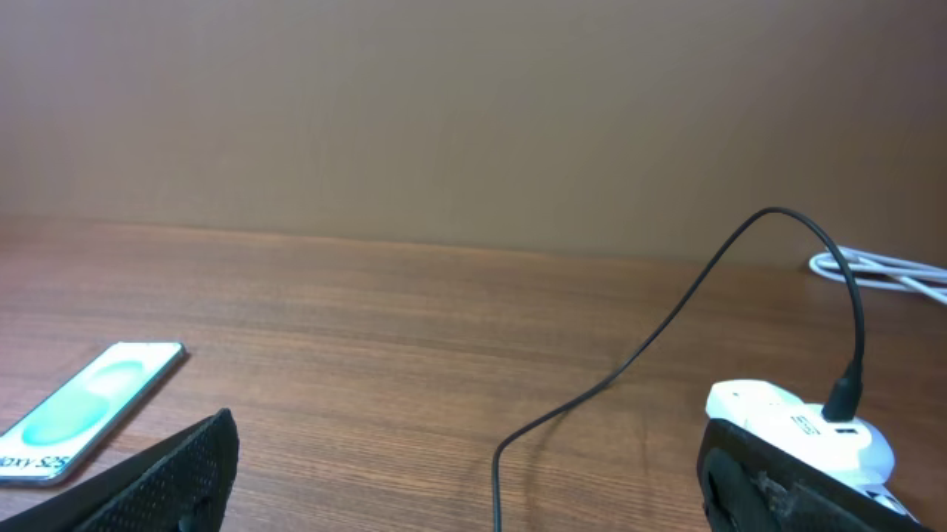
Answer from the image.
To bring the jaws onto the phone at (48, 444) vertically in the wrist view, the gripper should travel 171 millimeters down.
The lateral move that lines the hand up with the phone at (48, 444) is 283 millimeters to the left.
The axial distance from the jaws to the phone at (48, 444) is 166 millimeters.
